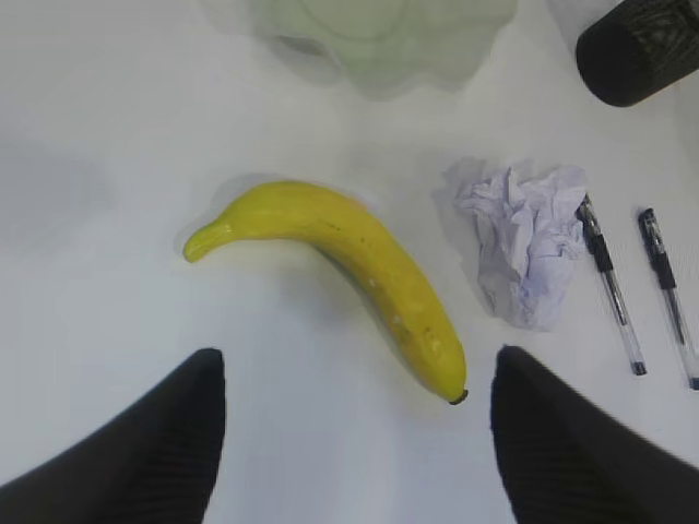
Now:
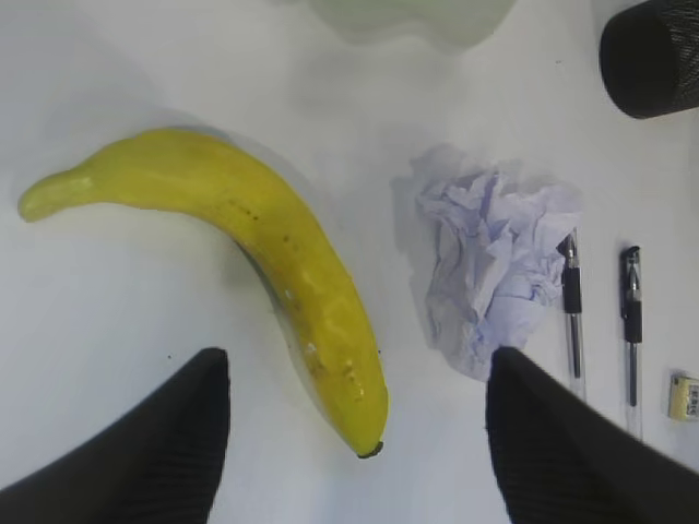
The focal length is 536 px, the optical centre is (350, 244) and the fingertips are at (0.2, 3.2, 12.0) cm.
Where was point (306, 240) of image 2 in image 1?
[376, 238]
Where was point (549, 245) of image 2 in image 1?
[567, 214]
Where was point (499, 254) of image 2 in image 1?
[522, 222]
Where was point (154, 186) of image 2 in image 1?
[269, 220]
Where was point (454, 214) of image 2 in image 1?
[484, 205]
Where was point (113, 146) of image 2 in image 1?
[238, 200]
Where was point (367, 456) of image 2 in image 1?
[457, 402]
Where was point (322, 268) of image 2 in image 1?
[392, 257]
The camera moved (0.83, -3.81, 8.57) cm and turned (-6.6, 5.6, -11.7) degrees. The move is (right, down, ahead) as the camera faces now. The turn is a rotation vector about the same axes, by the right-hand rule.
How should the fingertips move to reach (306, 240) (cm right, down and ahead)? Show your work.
Match in image 1: (376, 238)
Lens distortion: small
Corrected for the turn = (376, 238) rotated by (6.6, -5.6, 11.7) degrees = (331, 176)
Parallax in y = 176 - 240 = -64 px
Pixels from centre = 176 - 244 = -68 px
Depth = (focal length * move down - pixels from centre * move ahead) / parallax = (536 * (-3.81) - (-68) * 8.57) / (-64) = (-2042.16 - (-582.76)) / (-64) = -1459.4 / (-64) = 22.8 cm
Right of the camera = (x - centre x) * depth / focal length = (306 - 350) * 22.8 / 536 = -1.9 cm
Down from the camera = (y - centre y) * depth / focal length = (240 - 244) * 22.8 / 536 = -0.2 cm
Offset = (right, down, depth) - fingertips = (-1.9, -0.2, 22.8) - (0.2, 3.2, 12.0) = (-2.1, -3.4, 10.8) cm
Between the fingers? no
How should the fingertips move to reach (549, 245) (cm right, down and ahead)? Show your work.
Match in image 1: (567, 214)
Lens distortion: small
Corrected for the turn = (567, 214) rotated by (6.6, -5.6, 11.7) degrees = (518, 192)
Parallax in y = 192 - 245 = -53 px
Pixels from centre = 192 - 244 = -52 px
Depth = (focal length * move down - pixels from centre * move ahead) / parallax = (536 * (-3.81) - (-52) * 8.57) / (-53) = (-2042.16 - (-445.64)) / (-53) = -1596.52 / (-53) = 30.1 cm
Right of the camera = (x - centre x) * depth / focal length = (549 - 350) * 30.1 / 536 = 11.2 cm
Down from the camera = (y - centre y) * depth / focal length = (245 - 244) * 30.1 / 536 = 0.1 cm
Offset = (right, down, depth) - fingertips = (11.2, 0.1, 30.1) - (0.2, 3.2, 12.0) = (11.0, -3.1, 18.1) cm
Between the fingers? no
